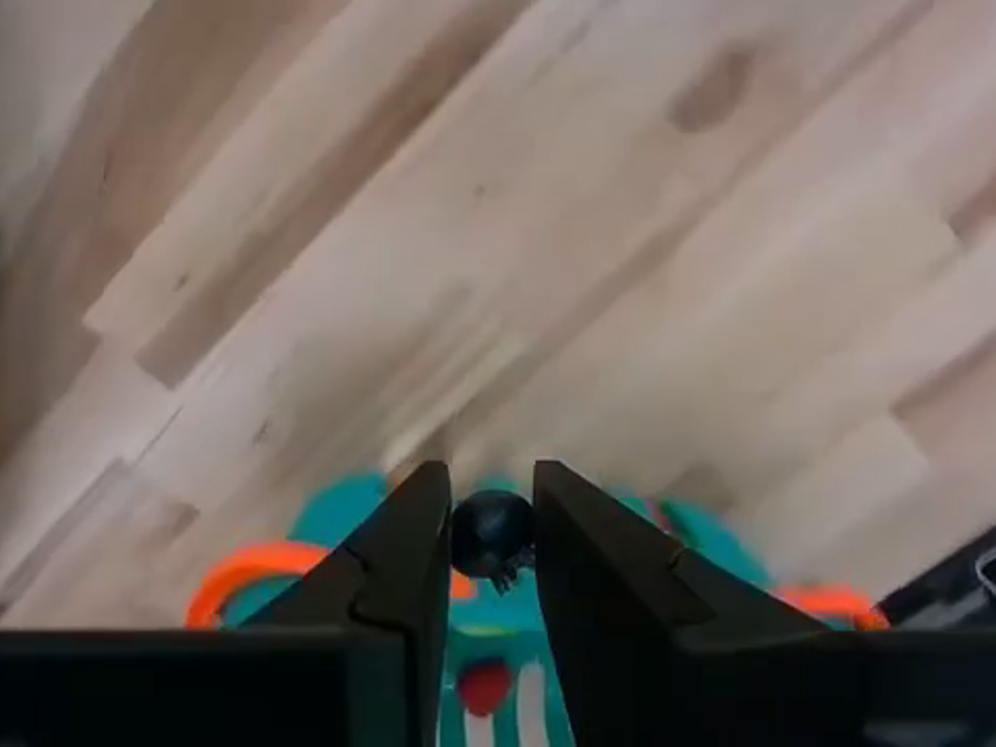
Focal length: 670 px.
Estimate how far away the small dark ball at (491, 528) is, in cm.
11.3
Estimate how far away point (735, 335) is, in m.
0.269
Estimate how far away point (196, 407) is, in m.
0.274
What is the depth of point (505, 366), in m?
0.271
